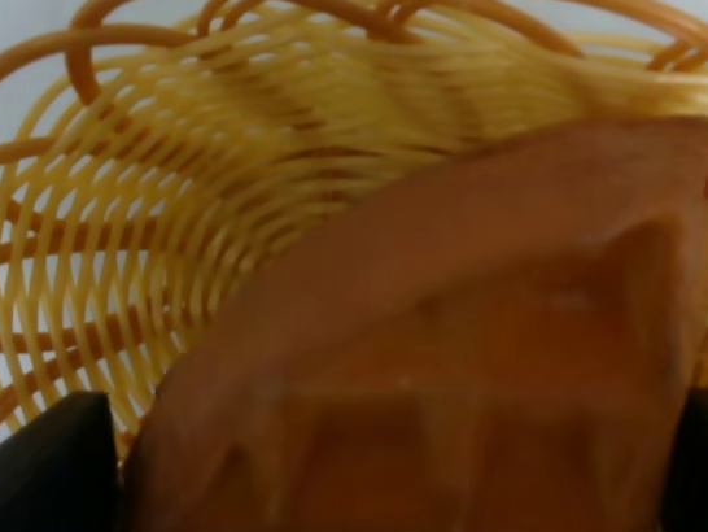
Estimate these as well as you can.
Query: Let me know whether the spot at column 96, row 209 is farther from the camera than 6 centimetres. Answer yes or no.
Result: yes
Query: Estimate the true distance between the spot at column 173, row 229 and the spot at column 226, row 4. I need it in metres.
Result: 0.053 metres
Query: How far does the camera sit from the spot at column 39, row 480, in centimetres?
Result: 9.2 centimetres
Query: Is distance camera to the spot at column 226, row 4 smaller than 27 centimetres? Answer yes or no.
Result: yes
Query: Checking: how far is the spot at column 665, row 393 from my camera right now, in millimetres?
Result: 82 millimetres
